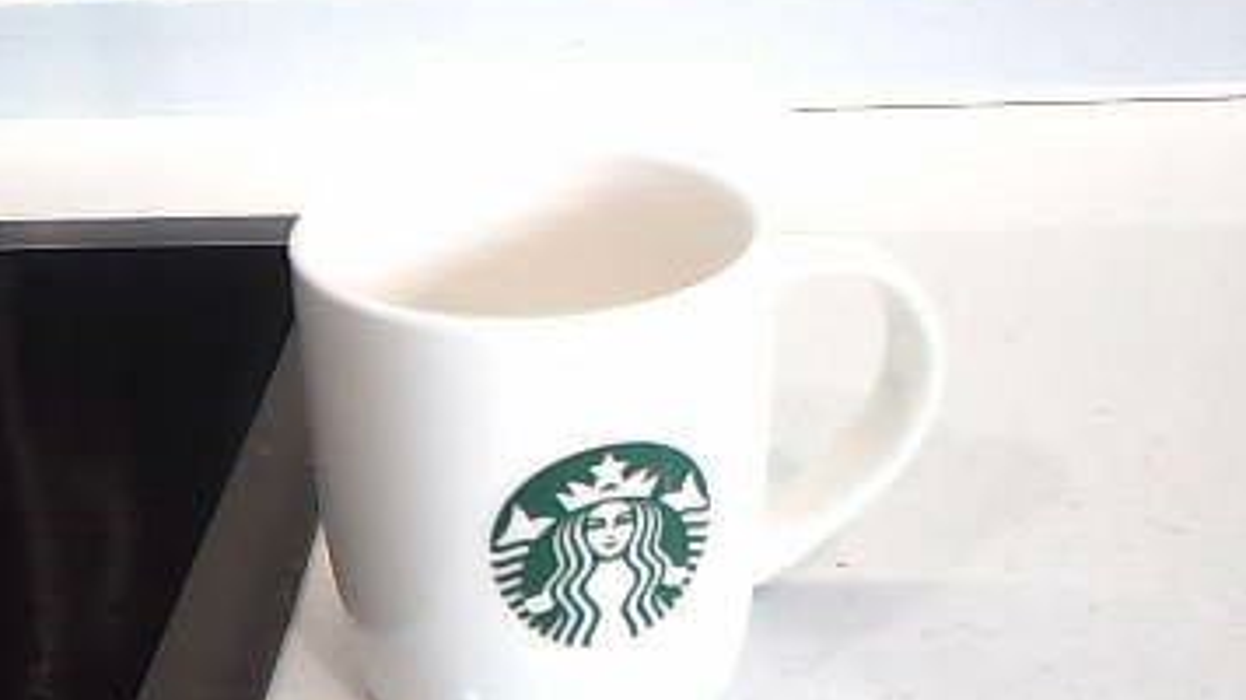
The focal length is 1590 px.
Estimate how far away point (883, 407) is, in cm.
32.2
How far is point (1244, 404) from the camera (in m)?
0.386
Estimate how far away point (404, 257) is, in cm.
31.5
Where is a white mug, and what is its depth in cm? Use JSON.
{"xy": [537, 341], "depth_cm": 24.7}
